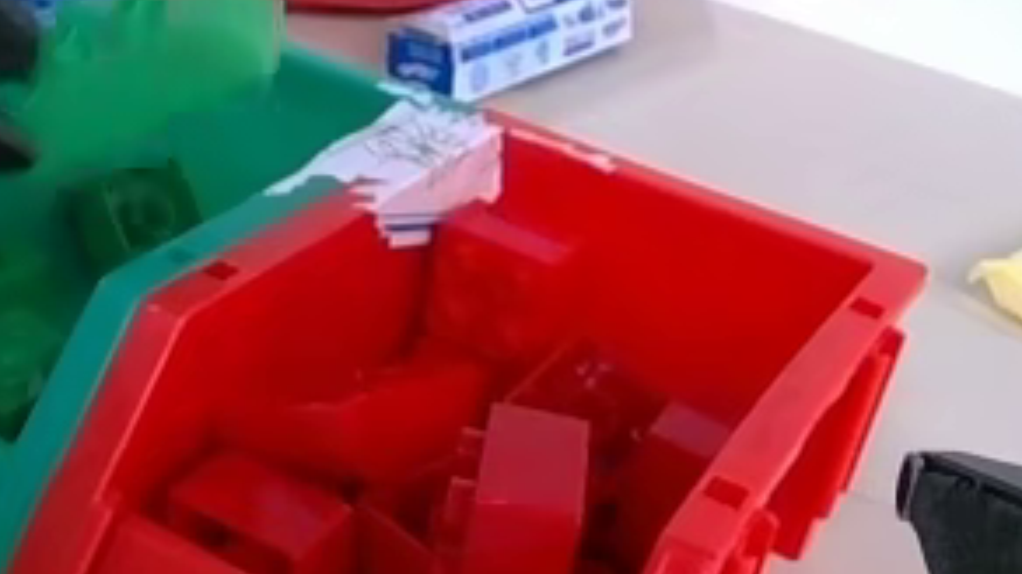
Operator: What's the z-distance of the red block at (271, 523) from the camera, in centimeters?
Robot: 25.9 centimeters
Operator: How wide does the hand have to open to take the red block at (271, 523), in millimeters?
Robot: 20 millimeters
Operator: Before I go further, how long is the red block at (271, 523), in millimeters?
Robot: 37 millimeters
